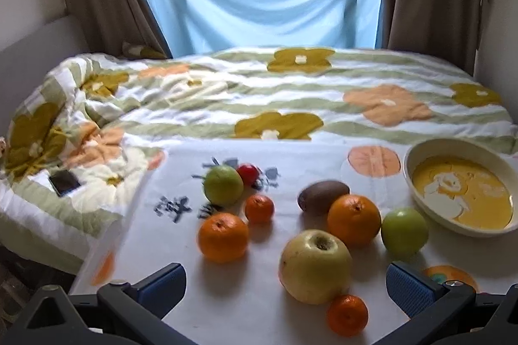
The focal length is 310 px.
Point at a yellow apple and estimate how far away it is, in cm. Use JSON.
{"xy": [315, 266], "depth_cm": 28.0}
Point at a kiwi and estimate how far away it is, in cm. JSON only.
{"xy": [323, 196], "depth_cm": 37.1}
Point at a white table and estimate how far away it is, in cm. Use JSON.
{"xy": [249, 306], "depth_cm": 30.8}
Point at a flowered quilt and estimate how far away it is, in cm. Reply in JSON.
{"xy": [291, 100], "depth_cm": 98.8}
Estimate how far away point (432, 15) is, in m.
1.256
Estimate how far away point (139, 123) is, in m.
0.985
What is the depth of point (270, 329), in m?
0.288
